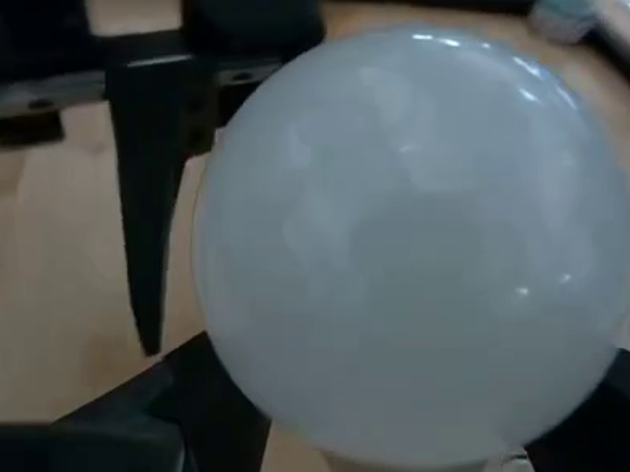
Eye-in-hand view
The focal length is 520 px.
the depth at the surface at x=569, y=39?
A. 119.8 centimeters
B. 54.7 centimeters
C. 262.8 centimeters
-> B
the depth at the surface at x=521, y=144?
A. 5.9 centimeters
B. 2.7 centimeters
-> A
the depth at the surface at x=538, y=464?
A. 5.0 centimeters
B. 8.6 centimeters
C. 14.8 centimeters
-> B
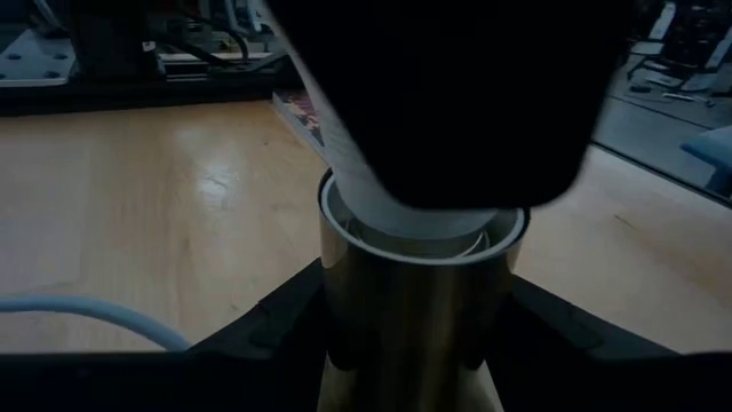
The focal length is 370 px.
the depth at the surface at x=245, y=158?
A. 38.4 centimeters
B. 61.0 centimeters
C. 24.2 centimeters
-> C
the depth at the surface at x=414, y=244?
A. 1.2 centimeters
B. 6.8 centimeters
C. 2.2 centimeters
D. 3.8 centimeters
-> B
the depth at the surface at x=50, y=239?
A. 16.4 centimeters
B. 23.3 centimeters
-> A
